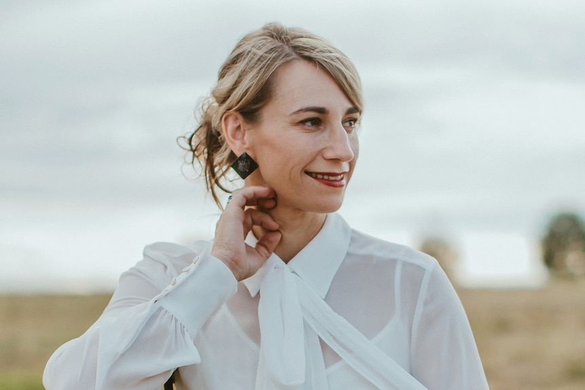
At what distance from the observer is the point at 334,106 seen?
2.90 m

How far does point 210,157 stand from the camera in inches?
139

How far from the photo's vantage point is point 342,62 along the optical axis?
2998mm

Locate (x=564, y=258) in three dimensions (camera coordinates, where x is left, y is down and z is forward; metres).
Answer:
(-14.00, 3.25, 43.00)

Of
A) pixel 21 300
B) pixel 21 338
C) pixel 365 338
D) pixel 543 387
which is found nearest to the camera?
pixel 365 338

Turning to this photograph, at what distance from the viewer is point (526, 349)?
2095 cm

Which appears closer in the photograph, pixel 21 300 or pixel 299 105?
pixel 299 105

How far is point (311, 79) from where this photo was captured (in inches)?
116

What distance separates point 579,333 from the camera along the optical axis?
2312 centimetres

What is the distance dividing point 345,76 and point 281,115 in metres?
0.27

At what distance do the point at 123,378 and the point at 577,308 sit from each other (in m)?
25.0

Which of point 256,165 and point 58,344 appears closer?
point 256,165

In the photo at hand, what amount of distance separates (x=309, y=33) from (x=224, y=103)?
426mm

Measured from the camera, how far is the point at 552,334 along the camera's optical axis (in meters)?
22.5

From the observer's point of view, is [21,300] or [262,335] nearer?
[262,335]

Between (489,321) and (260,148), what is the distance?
72.0 feet

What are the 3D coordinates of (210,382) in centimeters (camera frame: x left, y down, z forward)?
(28, 65, 288)

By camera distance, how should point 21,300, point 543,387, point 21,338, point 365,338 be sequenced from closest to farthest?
point 365,338, point 543,387, point 21,338, point 21,300

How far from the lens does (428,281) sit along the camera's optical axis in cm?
287

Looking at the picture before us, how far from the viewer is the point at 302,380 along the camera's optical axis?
275 cm

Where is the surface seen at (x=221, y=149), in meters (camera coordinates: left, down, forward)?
(0.29, -0.19, 3.40)

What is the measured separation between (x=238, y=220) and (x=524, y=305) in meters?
25.4

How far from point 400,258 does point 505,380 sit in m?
16.6
